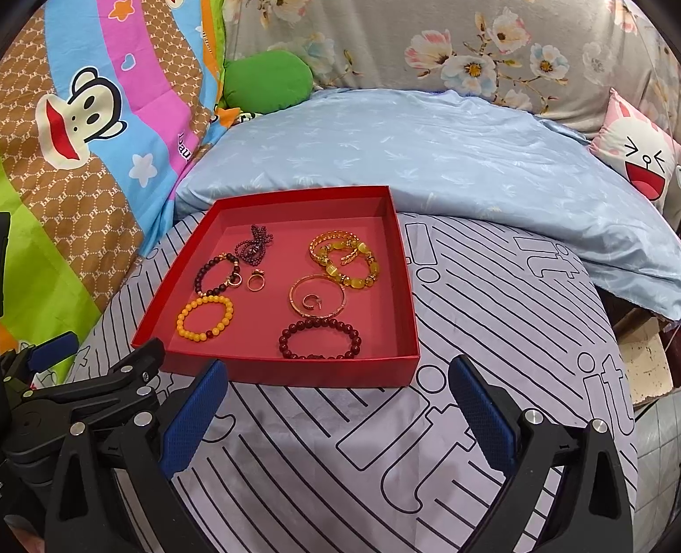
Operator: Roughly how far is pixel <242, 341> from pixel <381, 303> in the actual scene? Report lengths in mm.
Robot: 137 mm.
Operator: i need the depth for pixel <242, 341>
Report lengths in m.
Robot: 0.239 m.
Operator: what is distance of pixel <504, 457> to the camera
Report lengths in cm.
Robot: 5.4 cm.
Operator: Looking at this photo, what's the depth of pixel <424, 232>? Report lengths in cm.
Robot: 33.0 cm.
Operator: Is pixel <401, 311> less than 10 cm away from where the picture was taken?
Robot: No.
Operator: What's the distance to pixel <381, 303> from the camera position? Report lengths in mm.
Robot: 259 mm.
